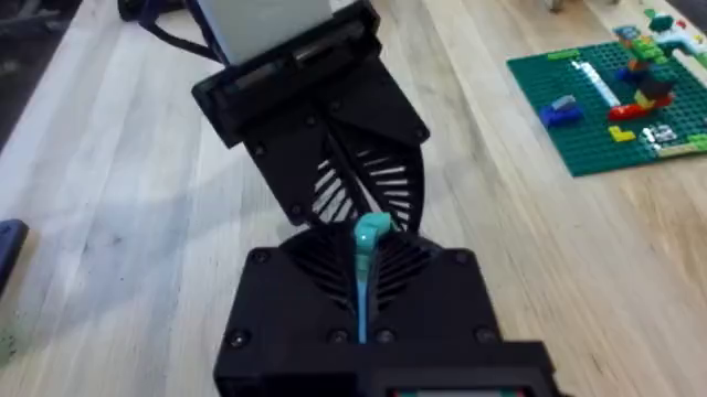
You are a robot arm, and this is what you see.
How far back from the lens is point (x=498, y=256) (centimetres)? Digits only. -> 30.6
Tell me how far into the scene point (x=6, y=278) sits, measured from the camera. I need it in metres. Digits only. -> 0.336
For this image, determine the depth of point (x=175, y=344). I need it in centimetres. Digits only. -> 29.2
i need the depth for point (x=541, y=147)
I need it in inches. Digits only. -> 14.4
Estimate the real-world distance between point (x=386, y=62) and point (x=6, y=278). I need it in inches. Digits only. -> 16.2
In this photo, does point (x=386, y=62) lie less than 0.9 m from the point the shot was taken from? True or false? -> True.
